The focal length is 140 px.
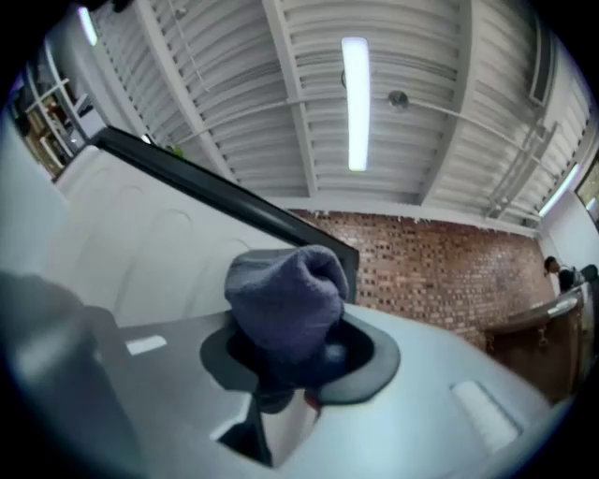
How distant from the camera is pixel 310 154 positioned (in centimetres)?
166.8

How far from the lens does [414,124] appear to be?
3.665 feet

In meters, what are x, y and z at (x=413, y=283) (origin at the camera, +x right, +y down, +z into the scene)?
(1.221, 0.557, 1.249)

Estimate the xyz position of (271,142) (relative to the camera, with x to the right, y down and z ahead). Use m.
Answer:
(-0.401, -1.236, 1.714)

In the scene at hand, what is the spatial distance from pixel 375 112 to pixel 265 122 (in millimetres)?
1317

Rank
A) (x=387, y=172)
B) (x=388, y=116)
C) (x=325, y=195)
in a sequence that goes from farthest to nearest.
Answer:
(x=325, y=195) > (x=387, y=172) > (x=388, y=116)

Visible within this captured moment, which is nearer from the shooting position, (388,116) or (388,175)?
(388,116)

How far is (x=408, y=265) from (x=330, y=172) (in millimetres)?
1605

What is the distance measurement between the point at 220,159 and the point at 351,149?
2136 mm

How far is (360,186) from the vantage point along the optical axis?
2.027 m

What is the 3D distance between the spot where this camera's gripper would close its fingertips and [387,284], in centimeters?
160.0

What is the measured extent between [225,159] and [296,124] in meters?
1.476

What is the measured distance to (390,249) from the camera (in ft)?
5.020

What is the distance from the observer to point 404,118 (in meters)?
1.101

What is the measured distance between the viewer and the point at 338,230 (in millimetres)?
1819

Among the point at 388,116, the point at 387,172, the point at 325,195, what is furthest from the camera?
the point at 325,195

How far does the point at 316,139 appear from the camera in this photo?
5.238 ft

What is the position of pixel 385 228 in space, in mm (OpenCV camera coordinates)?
(1109, -56, 1702)

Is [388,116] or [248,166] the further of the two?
[248,166]

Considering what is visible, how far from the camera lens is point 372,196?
6.714 feet

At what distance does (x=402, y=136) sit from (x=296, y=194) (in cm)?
179.9

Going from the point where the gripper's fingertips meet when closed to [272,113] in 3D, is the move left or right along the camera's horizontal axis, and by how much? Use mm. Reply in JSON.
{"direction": "left", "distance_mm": 335}

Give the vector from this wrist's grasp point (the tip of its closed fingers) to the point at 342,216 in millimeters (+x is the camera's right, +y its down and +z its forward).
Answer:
(585, -286, 1835)

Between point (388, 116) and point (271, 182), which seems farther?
point (271, 182)

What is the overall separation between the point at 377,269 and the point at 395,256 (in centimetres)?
29.1

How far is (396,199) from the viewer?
194.1 centimetres

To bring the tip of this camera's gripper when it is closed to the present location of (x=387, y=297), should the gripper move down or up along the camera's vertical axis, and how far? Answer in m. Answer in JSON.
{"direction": "down", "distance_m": 0.607}
